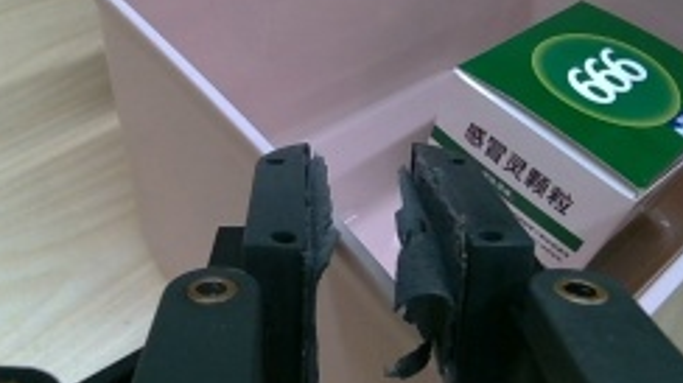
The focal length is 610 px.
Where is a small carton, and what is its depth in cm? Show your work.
Pixel: (583, 104)
Edge pixels: (508, 41), (654, 188)
Size in pixels = √((654 - 508)² + (188 - 41)²) = 207 px
Physical size ≈ 7.7 cm
Distance from the camera = focal length × physical size / size in pixels = 610 × 7.7 / 207 = 22.7 cm
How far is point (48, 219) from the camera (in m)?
0.250
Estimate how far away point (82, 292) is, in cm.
23.0
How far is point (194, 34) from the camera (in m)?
0.215
